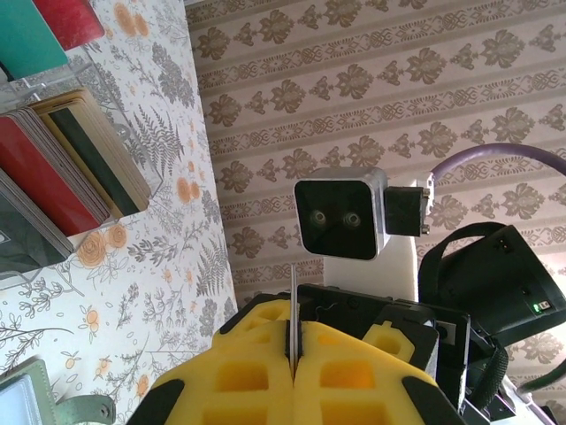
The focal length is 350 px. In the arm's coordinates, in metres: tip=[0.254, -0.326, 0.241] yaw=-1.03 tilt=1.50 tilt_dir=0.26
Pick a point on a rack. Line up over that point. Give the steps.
Rack: pixel (89, 79)
Spot straight below the gripper: left of the picture
Offset right in the picture ≈ -0.007 m (measured parallel to the ground, though from here the point appears right of the landing spot)
Offset up in the picture ≈ 0.317 m
Picture right, in the arm's axes = (cos(yaw), sin(yaw)) = (cos(-1.03), sin(-1.03)) = (0.515, -0.857)
Picture up, in the arm's axes = (-sin(yaw), cos(yaw)) = (0.857, 0.515)
Move = offset right · picture right + offset up · picture up = -0.007 · (0.515, -0.857) + 0.317 · (0.857, 0.515) = (0.268, 0.169) m
Goal = tip + move = (0.254, -0.326) + (0.268, 0.169) = (0.522, -0.157) m
Length of the move = √(0.268² + 0.169²) = 0.317 m
Lined up before the move (within 0.02 m)? 0.317 ≥ 0.02, so no
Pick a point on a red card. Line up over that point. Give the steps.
Red card: pixel (22, 161)
Spot straight below the gripper: left of the picture
Offset right in the picture ≈ -0.018 m (measured parallel to the ground, though from here the point appears right of the landing spot)
Offset up in the picture ≈ 0.122 m
Picture right, in the arm's axes = (cos(yaw), sin(yaw)) = (cos(-1.03), sin(-1.03)) = (0.515, -0.857)
Picture up, in the arm's axes = (-sin(yaw), cos(yaw)) = (0.857, 0.515)
Move = offset right · picture right + offset up · picture up = -0.018 · (0.515, -0.857) + 0.122 · (0.857, 0.515) = (0.095, 0.078) m
Goal = tip + move = (0.254, -0.326) + (0.095, 0.078) = (0.349, -0.248) m
Length of the move = √(0.095² + 0.078²) = 0.123 m
Lined up before the move (within 0.02 m)? 0.123 ≥ 0.02, so no
